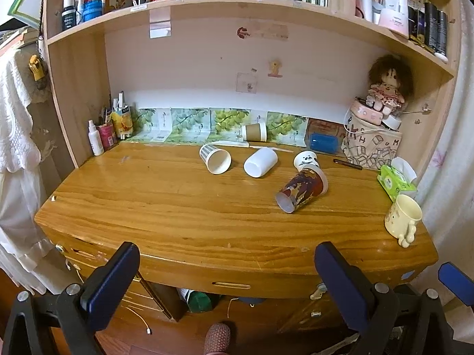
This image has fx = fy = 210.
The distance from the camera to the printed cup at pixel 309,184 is 48.2 centimetres.
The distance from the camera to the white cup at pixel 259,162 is 55.5 centimetres.
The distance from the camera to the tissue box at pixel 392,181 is 50.1 centimetres.
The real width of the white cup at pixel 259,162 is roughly 6.1 centimetres.
